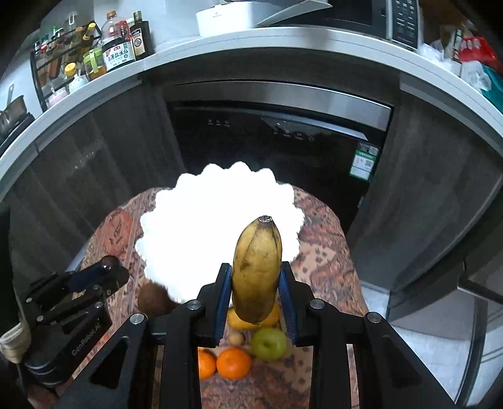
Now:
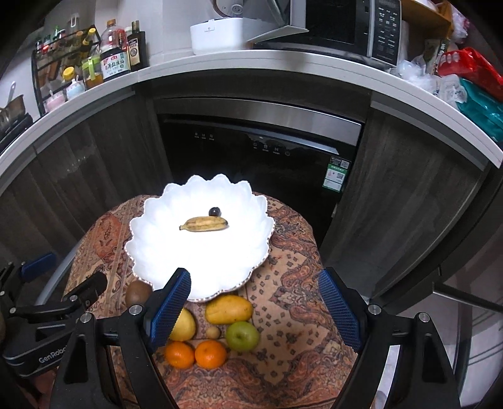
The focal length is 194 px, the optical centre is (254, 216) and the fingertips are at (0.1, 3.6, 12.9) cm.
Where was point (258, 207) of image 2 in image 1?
[284, 197]
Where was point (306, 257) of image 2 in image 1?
[335, 252]
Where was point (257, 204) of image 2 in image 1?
[283, 194]
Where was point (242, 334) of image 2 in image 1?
[270, 341]
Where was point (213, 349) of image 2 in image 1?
[236, 357]
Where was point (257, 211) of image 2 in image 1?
[283, 201]
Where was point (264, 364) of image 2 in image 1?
[292, 371]
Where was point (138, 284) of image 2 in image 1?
[150, 286]
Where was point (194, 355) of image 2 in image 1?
[215, 363]
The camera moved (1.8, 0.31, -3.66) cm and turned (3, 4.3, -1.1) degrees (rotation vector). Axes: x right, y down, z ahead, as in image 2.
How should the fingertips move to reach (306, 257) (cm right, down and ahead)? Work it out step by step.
Same point in image 1: (335, 252)
Lens distortion: too large to triangulate
Estimated depth ~ 36.7 cm
Right of the camera ~ 10.3 cm
Down from the camera ~ 8.0 cm
From the fingertips = (right, down, depth) - fingertips = (10.3, 8.0, 36.7) - (0.1, 3.6, 12.9) = (10.2, 4.4, 23.8) cm
Between the fingers? no
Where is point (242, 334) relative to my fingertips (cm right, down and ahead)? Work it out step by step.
Same point in image 1: (270, 341)
Lens distortion: too large to triangulate
Estimated depth ~ 23.7 cm
Right of the camera ~ -1.6 cm
Down from the camera ~ 16.5 cm
From the fingertips = (right, down, depth) - fingertips = (-1.6, 16.5, 23.7) - (0.1, 3.6, 12.9) = (-1.7, 12.9, 10.8) cm
Between the fingers? no
